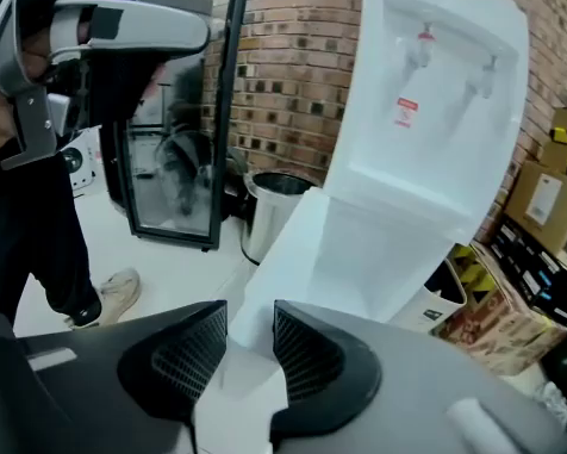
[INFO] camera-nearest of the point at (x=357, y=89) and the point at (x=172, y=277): the point at (x=357, y=89)
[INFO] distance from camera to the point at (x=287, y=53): 500 millimeters
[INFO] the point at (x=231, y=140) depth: 738 millimeters
